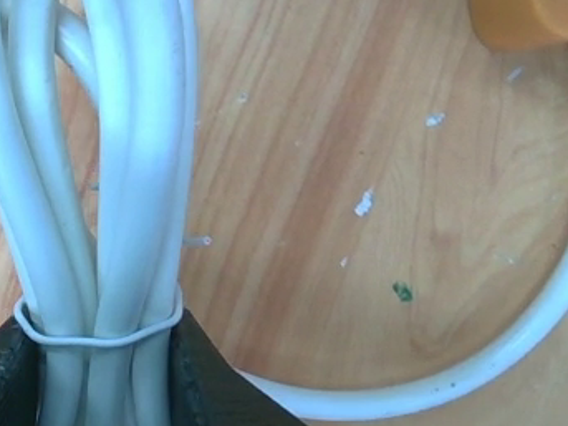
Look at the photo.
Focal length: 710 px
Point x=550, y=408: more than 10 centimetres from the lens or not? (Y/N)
Y
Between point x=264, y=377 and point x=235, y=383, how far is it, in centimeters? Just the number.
9.1
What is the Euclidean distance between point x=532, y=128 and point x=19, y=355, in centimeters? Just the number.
13.8
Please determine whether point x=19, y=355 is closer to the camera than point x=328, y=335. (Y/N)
Y
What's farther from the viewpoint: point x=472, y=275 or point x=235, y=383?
point x=472, y=275
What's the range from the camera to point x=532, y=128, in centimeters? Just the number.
19.0
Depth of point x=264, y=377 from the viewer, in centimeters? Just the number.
19.1
